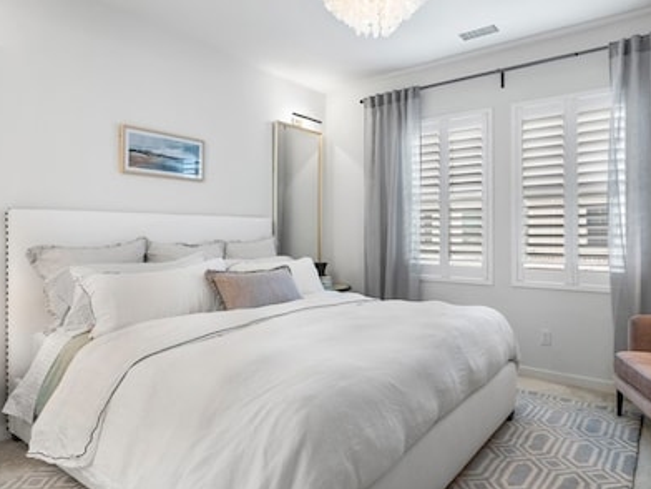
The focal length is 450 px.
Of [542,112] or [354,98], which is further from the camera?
[354,98]

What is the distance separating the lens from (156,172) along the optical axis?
351 cm

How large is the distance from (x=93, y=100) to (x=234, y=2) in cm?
115

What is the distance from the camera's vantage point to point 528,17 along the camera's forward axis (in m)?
3.11

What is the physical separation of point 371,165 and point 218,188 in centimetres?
147

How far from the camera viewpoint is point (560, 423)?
270cm

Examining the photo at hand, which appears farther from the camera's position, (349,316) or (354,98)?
(354,98)

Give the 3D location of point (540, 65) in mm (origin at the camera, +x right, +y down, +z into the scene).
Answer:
(1750, -1449, 3465)

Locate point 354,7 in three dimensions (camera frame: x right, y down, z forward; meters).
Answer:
(0.15, -1.15, 2.17)

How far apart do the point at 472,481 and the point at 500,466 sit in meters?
0.22

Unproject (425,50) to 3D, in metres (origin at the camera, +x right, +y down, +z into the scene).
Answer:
(0.87, -1.65, 3.75)

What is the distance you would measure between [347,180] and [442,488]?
328 centimetres

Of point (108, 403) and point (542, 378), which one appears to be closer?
point (108, 403)

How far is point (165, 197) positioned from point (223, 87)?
1111 mm

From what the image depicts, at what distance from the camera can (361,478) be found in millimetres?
1423

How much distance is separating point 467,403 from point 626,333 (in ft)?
5.47

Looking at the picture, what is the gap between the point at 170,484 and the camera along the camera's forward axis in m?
1.55

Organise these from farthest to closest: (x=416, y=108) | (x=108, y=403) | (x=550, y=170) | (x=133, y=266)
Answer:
(x=416, y=108) > (x=550, y=170) > (x=133, y=266) > (x=108, y=403)

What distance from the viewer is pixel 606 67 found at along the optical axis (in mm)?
3148

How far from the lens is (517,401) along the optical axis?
307cm

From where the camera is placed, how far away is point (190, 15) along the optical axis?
10.9ft

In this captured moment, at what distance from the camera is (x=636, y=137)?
2.92m

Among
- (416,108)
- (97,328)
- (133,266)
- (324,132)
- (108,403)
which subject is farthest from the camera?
(324,132)
